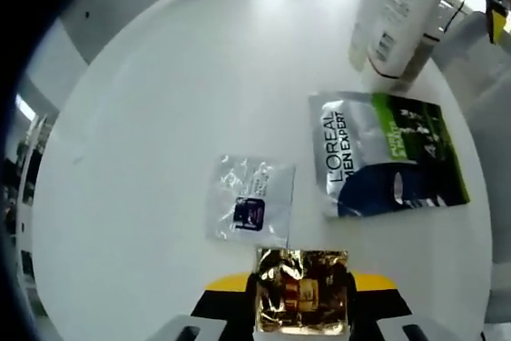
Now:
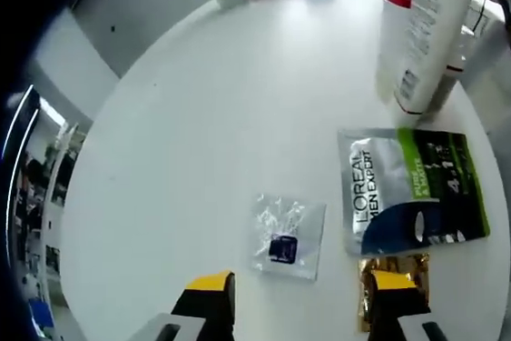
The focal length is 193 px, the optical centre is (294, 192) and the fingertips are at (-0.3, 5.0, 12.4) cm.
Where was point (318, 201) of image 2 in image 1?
[287, 162]
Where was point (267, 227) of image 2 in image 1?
[231, 190]
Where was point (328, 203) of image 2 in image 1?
[298, 163]
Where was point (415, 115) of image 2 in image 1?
[390, 79]
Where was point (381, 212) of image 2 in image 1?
[357, 171]
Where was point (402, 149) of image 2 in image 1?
[377, 112]
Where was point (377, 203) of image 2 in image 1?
[351, 162]
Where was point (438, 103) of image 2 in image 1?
[414, 70]
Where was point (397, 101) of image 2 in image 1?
[373, 65]
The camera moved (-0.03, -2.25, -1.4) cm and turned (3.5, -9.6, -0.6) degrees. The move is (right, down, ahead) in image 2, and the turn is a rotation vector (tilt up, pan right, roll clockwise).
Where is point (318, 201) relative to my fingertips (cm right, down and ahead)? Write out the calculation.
Same point in image 1: (287, 162)
Lens distortion: small
Corrected for the turn = (287, 162) rotated by (-3.5, 9.6, 0.6) degrees = (320, 174)
Disparity in y = 174 − 201 = -27 px
Pixels from centre = 174 − 192 = -18 px
Depth = (focal length × move down − pixels from centre × move ahead) ÷ disparity = (193 × (-2.25) − (-18) × (-1.4)) ÷ (-27) = (-434.25 − 25.2) ÷ (-27) = -459.45 ÷ (-27) = 17.0 cm
Right of the camera = (x − centre x) × depth ÷ focal length = (318 − 294) × 17.0 ÷ 193 = 2.1 cm
Down from the camera = (y − centre y) × depth ÷ focal length = (201 − 192) × 17.0 ÷ 193 = 0.8 cm
Offset = (right, down, depth) − fingertips = (2.1, 0.8, 17.0) − (-0.3, 5.0, 12.4) = (2.4, -4.2, 4.6) cm
Would closing now pinch that exact spot? no
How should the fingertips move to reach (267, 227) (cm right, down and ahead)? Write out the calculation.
Same point in image 1: (231, 190)
Lens distortion: small
Corrected for the turn = (231, 190) rotated by (-3.5, 9.6, 0.6) degrees = (265, 201)
Disparity in y = 201 − 227 = -26 px
Pixels from centre = 201 − 192 = 9 px
Depth = (focal length × move down − pixels from centre × move ahead) ÷ disparity = (193 × (-2.25) − 9 × (-1.4)) ÷ (-26) = (-434.25 − (-12.6)) ÷ (-26) = -421.65 ÷ (-26) = 16.2 cm
Right of the camera = (x − centre x) × depth ÷ focal length = (267 − 294) × 16.2 ÷ 193 = -2.3 cm
Down from the camera = (y − centre y) × depth ÷ focal length = (227 − 192) × 16.2 ÷ 193 = 2.9 cm
Offset = (right, down, depth) − fingertips = (-2.3, 2.9, 16.2) − (-0.3, 5.0, 12.4) = (-2.0, -2.1, 3.8) cm
Would closing now pinch that exact spot? no
